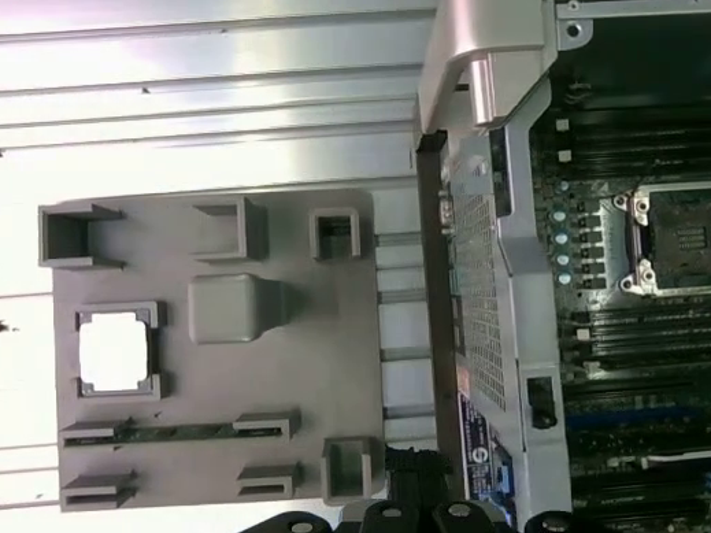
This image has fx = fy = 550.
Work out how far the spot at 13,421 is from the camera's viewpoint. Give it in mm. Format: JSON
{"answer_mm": 379}

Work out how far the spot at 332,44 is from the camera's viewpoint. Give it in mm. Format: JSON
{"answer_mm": 384}

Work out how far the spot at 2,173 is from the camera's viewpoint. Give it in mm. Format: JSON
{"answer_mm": 386}

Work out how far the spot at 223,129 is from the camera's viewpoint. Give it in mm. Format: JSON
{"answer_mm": 384}

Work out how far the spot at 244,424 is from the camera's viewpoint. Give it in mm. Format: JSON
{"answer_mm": 344}

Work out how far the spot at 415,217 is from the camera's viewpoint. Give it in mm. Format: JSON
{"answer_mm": 378}

